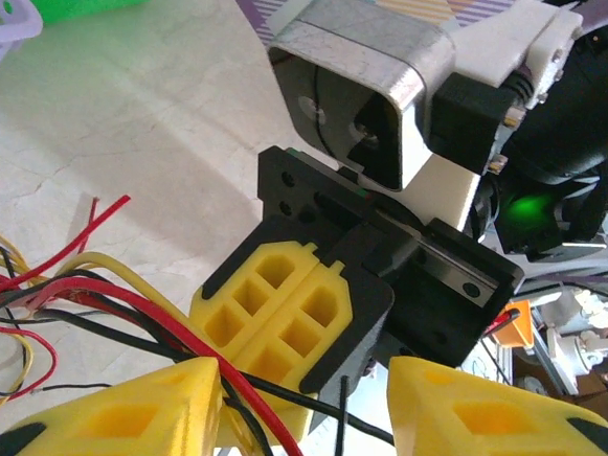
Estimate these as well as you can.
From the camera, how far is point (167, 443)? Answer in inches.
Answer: Approx. 2.4 in.
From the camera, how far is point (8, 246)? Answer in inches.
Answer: Approx. 11.3 in.
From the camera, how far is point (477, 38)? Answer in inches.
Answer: Approx. 3.8 in.
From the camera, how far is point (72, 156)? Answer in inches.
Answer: Approx. 13.7 in.
